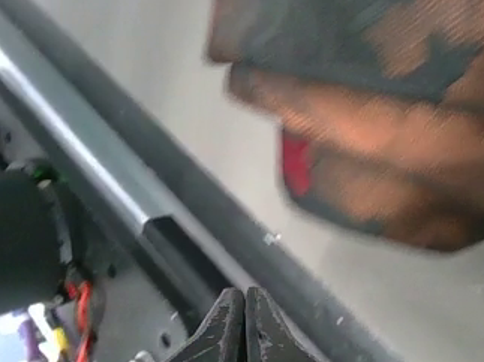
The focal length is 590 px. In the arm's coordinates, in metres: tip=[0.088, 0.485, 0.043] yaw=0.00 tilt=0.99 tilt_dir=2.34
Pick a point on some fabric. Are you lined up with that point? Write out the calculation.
Fabric: at (465, 32)
Going straight down, the gripper lands at: (327, 272)
Offset right in the image ≈ 0.068 m
Offset up in the image ≈ 0.060 m
Image right, in the arm's axes = (cos(yaw), sin(yaw)) = (cos(0.00), sin(0.00)) = (1.000, 0.000)
Image up, in the arm's axes = (-sin(yaw), cos(yaw)) = (0.000, 1.000)
Move = offset right × image right + offset up × image up = 0.068 × (1.000, 0.000) + 0.060 × (0.000, 1.000) = (0.068, 0.060) m
New position = tip + move = (0.088, 0.485) + (0.068, 0.060) = (0.156, 0.545) m
Length of the move = √(0.068² + 0.060²) = 0.091 m
Lined up (within 0.02 m)? 0.091 ≥ 0.02, so no
